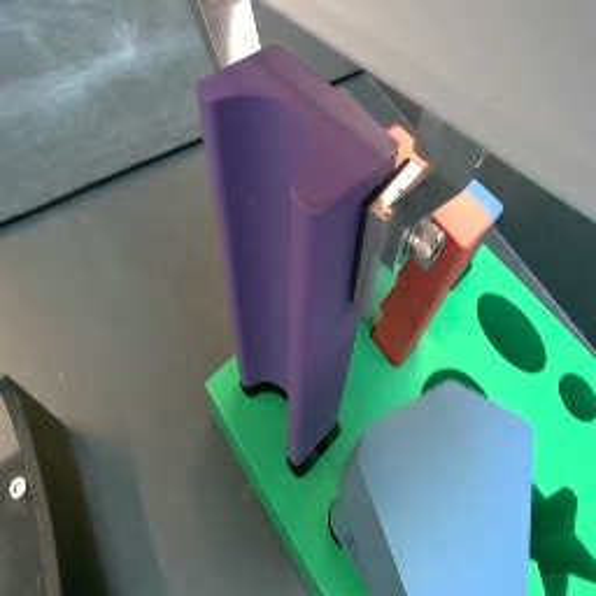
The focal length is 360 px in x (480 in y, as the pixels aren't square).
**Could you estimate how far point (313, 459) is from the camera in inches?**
8.7 in

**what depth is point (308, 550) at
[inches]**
7.9 in

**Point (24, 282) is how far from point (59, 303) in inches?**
1.4 in

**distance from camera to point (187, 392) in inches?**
11.2 in

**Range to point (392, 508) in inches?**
4.7 in

